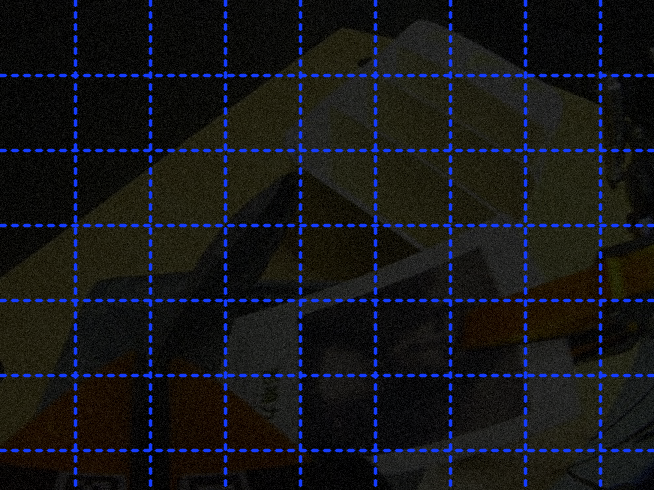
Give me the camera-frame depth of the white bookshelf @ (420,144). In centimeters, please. 49.0 cm
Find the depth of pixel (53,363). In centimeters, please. 41.3 cm
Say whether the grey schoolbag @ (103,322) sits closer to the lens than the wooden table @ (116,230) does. yes
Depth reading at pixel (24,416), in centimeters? 36.6 cm
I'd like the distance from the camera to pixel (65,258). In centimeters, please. 50.0 cm
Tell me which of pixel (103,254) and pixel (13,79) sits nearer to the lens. pixel (13,79)
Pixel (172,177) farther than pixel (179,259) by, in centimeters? 8.1 cm
